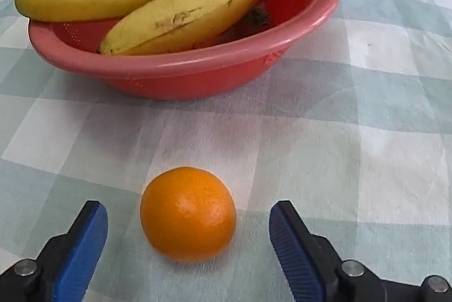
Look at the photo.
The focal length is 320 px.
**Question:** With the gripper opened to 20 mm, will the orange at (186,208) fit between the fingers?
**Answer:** no

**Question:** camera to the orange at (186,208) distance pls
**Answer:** 11.2 cm

